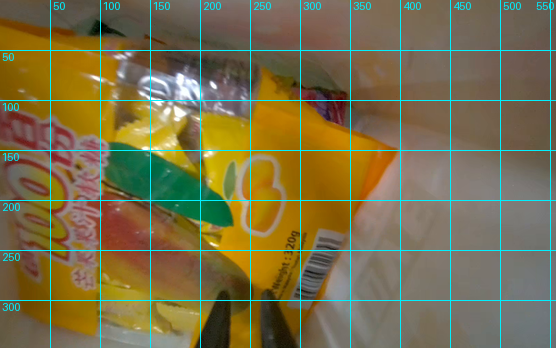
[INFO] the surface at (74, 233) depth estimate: 8 centimetres
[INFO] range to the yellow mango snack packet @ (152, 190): 8 centimetres
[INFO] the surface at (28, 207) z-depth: 7 centimetres
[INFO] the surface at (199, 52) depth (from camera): 8 centimetres
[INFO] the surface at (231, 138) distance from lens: 8 centimetres
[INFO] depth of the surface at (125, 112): 7 centimetres
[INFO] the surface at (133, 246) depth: 8 centimetres
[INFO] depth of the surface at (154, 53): 7 centimetres
